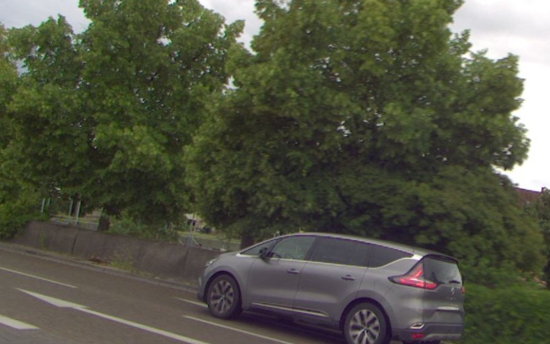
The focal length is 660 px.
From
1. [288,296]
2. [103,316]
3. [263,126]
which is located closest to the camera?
[103,316]

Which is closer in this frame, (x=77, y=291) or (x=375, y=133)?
(x=77, y=291)

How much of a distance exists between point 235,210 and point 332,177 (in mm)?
2614

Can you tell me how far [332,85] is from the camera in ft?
49.0

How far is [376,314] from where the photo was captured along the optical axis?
369 inches

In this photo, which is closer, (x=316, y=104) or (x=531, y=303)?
(x=531, y=303)

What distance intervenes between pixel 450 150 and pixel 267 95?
17.4 ft

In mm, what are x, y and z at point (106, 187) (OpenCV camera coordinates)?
(-5108, 510, 21806)

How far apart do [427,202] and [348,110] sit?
2554mm

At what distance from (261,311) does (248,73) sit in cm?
609

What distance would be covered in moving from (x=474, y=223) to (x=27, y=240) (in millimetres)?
15155

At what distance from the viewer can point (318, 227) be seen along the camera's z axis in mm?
15228

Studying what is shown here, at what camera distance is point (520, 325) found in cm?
1062

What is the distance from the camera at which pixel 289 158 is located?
15465mm

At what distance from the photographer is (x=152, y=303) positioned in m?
12.3

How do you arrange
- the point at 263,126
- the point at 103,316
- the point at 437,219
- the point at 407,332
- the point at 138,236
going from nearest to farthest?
the point at 407,332 → the point at 103,316 → the point at 437,219 → the point at 263,126 → the point at 138,236

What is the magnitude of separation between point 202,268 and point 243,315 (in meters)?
5.91

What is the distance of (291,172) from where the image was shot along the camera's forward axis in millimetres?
15382

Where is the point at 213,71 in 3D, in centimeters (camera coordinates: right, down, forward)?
(-196, -327, 2359)

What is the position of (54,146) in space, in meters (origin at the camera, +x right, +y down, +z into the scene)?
(-6.49, -0.67, 21.60)

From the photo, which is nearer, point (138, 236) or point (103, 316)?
point (103, 316)

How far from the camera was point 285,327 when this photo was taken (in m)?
11.4

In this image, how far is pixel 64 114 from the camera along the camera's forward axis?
21.4 meters
